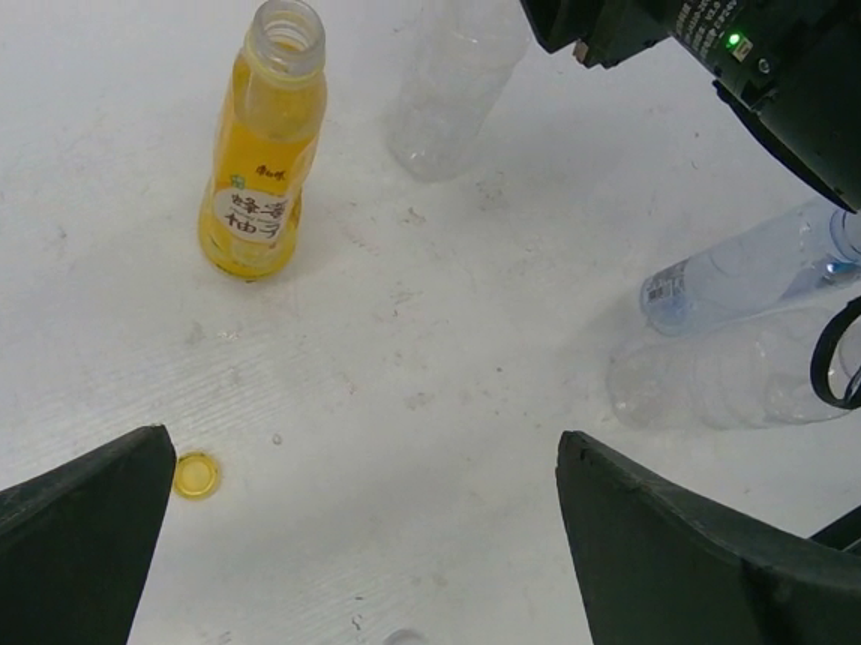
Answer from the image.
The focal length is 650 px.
Query: Suppose a grasp at the current spot misses the bottle at pixel (275, 96). Seen from the camera, which side of the bottle at pixel (275, 96) did the empty grasp land on, right or left?
Result: right
Query: A hand reaching in from which edge of the photo is more likely to knock the bottle at pixel (275, 96), right or left?
Result: left
